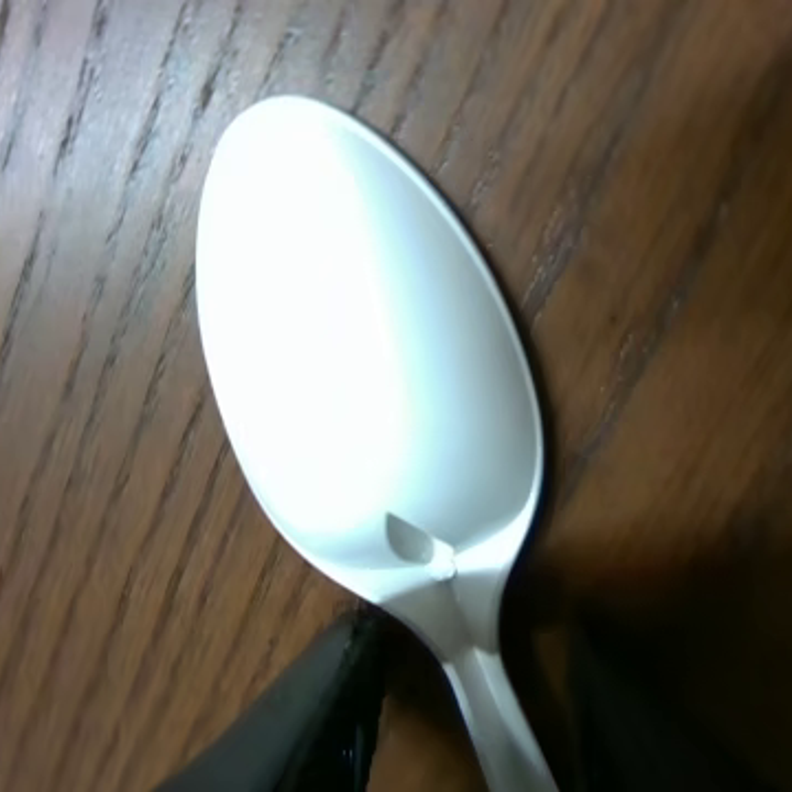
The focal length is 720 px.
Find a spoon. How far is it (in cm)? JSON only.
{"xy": [359, 339], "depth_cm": 7.8}
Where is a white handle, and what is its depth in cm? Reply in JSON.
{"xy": [507, 746], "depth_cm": 8.7}
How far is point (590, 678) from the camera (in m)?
0.079
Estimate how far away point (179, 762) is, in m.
0.106
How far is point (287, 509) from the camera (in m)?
0.084
